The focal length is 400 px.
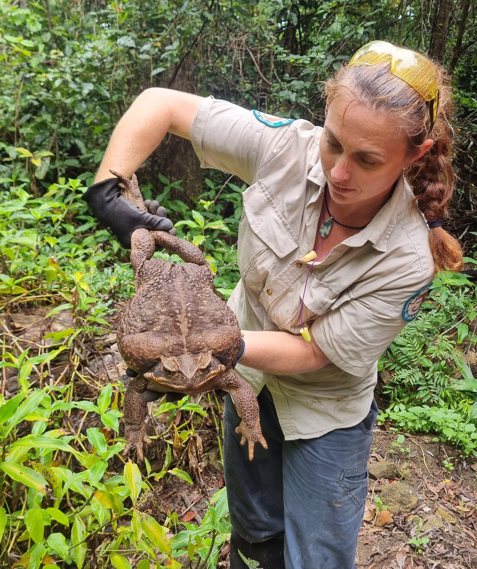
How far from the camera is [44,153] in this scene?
540 cm

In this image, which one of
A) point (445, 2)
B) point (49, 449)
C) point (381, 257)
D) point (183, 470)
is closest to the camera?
point (381, 257)

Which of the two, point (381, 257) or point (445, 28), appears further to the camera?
point (445, 28)

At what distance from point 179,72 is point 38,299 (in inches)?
155

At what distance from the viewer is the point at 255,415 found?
7.20 ft

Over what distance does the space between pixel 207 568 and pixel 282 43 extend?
715cm

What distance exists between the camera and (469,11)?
5.87 m

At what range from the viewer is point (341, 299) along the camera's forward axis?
2.22 metres

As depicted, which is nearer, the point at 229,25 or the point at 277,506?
the point at 277,506

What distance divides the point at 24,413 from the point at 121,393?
1.42 m

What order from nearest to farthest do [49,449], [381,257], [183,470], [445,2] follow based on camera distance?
[381,257] < [49,449] < [183,470] < [445,2]

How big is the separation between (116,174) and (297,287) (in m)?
1.19

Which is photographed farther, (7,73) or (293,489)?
(7,73)

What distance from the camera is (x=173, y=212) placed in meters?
6.29

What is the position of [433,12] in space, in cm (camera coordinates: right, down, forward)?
(273, -381, 561)

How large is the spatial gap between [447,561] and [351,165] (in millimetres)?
3423

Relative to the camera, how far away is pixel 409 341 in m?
4.47

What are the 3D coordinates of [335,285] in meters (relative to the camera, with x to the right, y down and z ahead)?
(0.54, 0.00, 2.21)

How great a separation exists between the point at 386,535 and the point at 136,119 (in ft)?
12.7

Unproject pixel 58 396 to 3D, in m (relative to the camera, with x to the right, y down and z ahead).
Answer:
(-1.60, 0.99, 3.57)

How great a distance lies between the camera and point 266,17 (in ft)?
19.3

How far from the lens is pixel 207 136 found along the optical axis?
2.30m

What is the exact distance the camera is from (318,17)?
6.34 meters
